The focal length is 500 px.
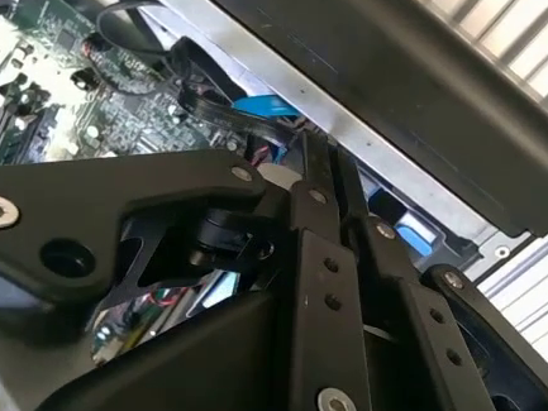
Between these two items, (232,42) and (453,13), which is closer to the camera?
(232,42)

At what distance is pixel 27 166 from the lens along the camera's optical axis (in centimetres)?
8.4

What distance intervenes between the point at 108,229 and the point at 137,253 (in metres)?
0.019

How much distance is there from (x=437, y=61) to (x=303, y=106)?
45mm

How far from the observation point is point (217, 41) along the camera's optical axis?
0.164 m

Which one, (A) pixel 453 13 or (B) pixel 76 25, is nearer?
(A) pixel 453 13

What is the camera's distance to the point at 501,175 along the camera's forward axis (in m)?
0.160

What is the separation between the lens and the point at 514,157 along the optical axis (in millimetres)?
157

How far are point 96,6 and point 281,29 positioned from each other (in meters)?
0.228

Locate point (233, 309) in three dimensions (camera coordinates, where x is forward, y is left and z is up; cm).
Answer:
(8.5, 0.7, -1.7)

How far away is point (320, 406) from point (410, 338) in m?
0.029

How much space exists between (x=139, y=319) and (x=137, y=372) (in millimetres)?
319

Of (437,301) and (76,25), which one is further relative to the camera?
(76,25)

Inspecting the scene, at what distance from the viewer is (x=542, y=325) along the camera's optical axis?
367 mm

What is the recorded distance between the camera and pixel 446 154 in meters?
0.161

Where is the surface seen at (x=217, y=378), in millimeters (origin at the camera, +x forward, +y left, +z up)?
(71, 8, -24)

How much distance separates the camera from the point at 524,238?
0.550 feet

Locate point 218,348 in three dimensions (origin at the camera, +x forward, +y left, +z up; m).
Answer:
(0.076, 0.008, -0.021)

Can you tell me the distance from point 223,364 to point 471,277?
0.132 metres

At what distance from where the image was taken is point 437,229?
0.621 feet

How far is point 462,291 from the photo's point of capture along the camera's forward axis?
0.115m

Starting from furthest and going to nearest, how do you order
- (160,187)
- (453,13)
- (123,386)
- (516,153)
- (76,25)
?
(76,25), (453,13), (516,153), (160,187), (123,386)

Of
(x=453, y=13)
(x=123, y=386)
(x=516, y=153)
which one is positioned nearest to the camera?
(x=123, y=386)
